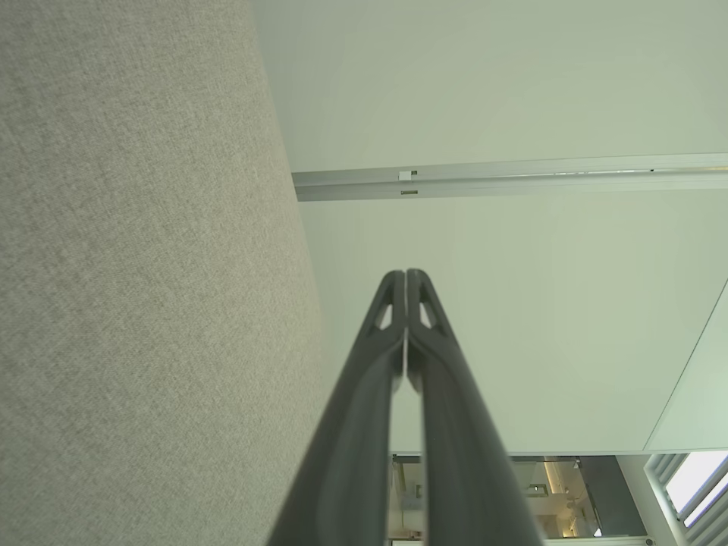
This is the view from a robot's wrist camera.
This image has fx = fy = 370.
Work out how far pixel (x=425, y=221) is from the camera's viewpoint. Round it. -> 78 centimeters
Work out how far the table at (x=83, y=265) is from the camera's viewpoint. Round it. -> 17 centimeters
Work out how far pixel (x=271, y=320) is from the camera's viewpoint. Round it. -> 34 centimeters
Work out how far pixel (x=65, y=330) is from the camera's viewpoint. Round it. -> 16 centimeters
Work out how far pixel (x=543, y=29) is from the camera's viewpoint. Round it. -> 54 centimeters
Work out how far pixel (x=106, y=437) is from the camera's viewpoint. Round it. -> 18 centimeters
